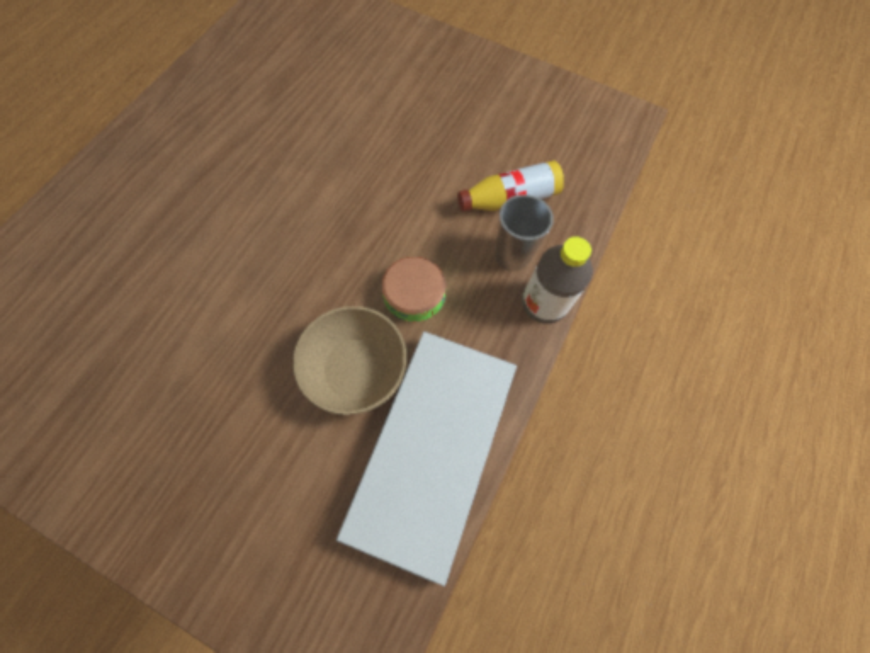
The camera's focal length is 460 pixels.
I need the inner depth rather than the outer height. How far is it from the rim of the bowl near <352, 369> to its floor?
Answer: 1.9 in
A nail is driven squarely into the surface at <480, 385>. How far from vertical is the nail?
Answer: 0 deg
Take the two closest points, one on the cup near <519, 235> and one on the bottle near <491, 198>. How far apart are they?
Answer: 1.6 in
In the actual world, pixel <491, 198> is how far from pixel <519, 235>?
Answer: 2.6 in
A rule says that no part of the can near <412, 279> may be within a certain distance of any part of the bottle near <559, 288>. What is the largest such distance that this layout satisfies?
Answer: 4.2 in
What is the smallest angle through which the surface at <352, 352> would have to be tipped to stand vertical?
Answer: 90 deg
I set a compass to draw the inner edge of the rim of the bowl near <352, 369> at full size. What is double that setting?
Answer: 5.0 in
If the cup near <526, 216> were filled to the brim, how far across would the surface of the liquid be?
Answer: 2.4 in
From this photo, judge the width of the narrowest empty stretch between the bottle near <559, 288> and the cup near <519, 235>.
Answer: 0.7 in
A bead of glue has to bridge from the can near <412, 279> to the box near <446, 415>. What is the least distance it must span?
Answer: 1.0 in
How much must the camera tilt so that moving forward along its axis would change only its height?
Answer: 22 deg
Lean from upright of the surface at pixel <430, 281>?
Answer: 90 deg
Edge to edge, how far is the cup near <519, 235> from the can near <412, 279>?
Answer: 3.3 in
